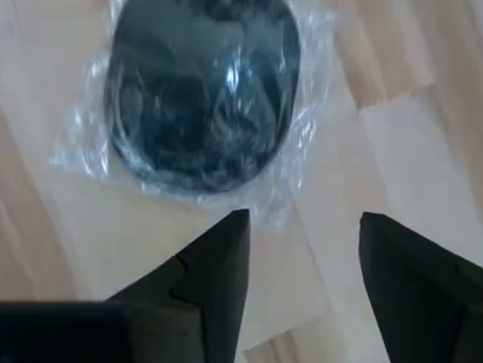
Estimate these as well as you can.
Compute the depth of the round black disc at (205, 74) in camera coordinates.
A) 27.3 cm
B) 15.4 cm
B
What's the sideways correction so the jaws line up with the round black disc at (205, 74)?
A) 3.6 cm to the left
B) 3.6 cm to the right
A
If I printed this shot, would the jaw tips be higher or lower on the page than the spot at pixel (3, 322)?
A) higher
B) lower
A
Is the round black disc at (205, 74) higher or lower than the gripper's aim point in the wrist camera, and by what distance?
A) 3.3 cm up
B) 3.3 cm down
A
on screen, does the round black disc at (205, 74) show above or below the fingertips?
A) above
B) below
A
